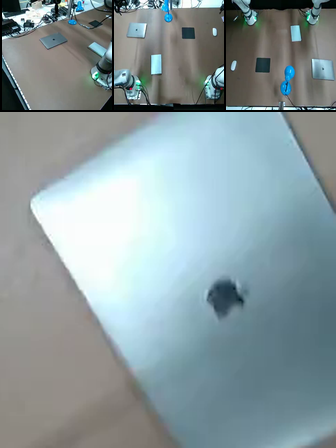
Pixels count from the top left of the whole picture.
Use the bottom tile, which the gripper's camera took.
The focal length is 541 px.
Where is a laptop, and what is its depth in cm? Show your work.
Pixel: (228, 279)
Edge pixels: (140, 129), (308, 445)
Size in pixels = √((308 - 140)² + (445 - 129)²) = 358 px
Real size ≈ 31.5 cm
Depth = focal length × real size / size in pixels = 541 × 31.5 / 358 = 47.6 cm
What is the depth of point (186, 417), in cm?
49.6
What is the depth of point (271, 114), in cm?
43.2
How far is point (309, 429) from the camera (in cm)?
49.0
